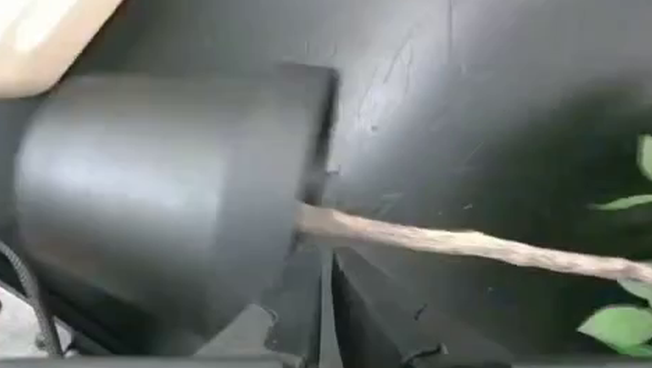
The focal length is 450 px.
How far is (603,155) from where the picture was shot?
0.265 m

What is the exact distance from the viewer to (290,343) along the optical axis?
61mm

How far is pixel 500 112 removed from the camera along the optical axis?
25.2 centimetres

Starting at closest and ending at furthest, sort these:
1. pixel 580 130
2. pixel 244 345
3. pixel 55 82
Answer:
pixel 244 345 → pixel 55 82 → pixel 580 130

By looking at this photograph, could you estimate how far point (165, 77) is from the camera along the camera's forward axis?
8.74 inches

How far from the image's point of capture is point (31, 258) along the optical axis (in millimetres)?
221

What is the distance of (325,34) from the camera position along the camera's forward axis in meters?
0.232

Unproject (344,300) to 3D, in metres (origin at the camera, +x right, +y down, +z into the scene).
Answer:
(0.003, 0.022, 0.088)

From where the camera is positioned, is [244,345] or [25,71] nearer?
[244,345]

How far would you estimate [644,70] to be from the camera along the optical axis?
10.32 inches

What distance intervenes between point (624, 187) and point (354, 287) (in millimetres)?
249

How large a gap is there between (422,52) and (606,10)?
0.339ft

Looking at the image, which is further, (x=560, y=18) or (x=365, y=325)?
(x=560, y=18)

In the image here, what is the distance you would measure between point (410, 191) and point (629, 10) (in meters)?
0.153

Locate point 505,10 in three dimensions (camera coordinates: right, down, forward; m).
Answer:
(0.093, -0.091, 0.245)

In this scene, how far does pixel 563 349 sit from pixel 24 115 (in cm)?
32.4

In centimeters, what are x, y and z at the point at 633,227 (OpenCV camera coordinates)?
(17.5, 2.5, 27.3)

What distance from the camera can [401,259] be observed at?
0.833 ft

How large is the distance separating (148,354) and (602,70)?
29.3cm

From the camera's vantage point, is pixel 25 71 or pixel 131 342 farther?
pixel 131 342

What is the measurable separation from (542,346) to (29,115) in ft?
1.014

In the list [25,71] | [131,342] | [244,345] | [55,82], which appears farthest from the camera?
[131,342]

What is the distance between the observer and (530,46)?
250 mm
